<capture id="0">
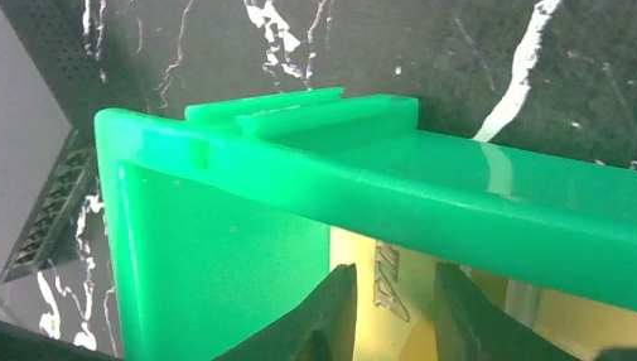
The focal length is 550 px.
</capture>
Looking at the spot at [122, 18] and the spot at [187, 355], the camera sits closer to the spot at [187, 355].
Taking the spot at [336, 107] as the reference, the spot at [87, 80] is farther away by 0.135m.
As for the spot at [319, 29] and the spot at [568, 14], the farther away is the spot at [319, 29].
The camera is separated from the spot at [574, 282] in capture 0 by 0.074m.
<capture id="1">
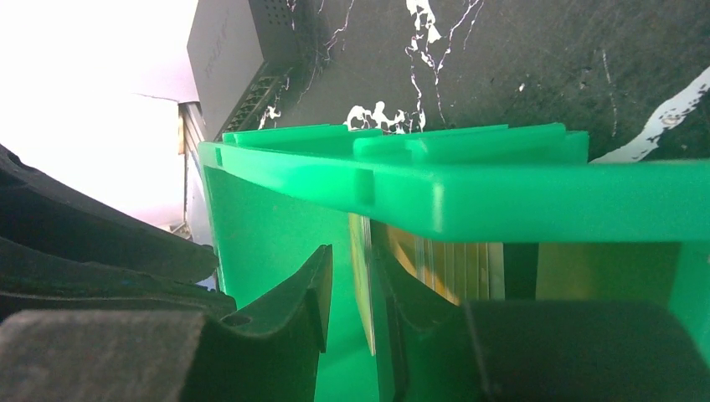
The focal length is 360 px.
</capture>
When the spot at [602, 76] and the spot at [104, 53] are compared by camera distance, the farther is the spot at [104, 53].
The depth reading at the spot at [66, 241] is 0.130m.
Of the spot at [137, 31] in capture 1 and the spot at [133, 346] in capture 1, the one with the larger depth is the spot at [137, 31] in capture 1.
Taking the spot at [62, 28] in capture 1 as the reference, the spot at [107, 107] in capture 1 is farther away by 0.088m.
